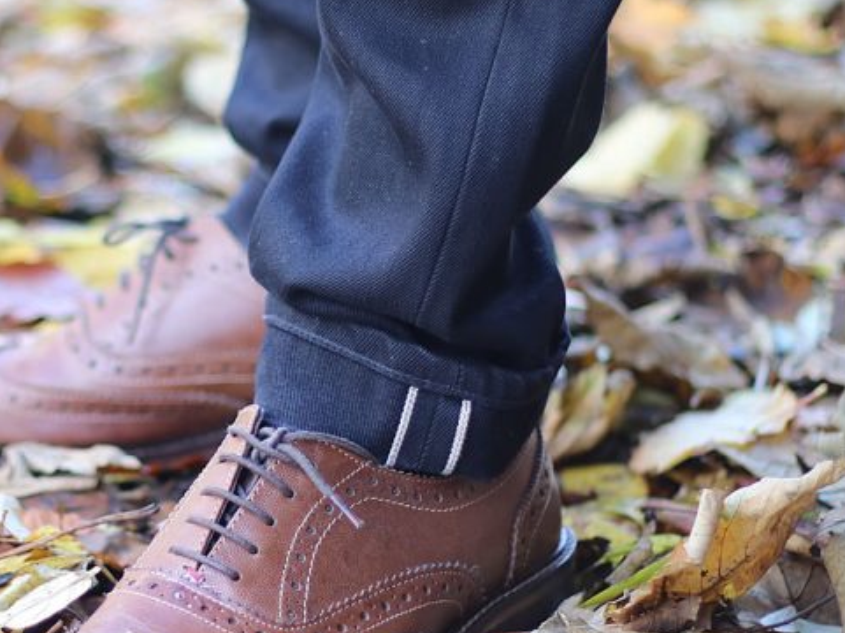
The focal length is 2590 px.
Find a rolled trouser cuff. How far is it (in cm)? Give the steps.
Location: (396, 394)
Edge pixels: (262, 361), (531, 429)
Span in pixels = sqrt((531 - 262)**2 + (429 - 361)**2) = 277 px
Physical span ~ 11.5 cm
Distance from the camera = focal length * physical span / span in pixels = 2590 * 11.5 / 277 = 107.5 cm
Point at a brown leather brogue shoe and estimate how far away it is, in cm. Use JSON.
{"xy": [274, 625], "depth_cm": 104.1}
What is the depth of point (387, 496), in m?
1.073
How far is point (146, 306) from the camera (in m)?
1.323
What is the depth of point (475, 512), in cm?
109.3
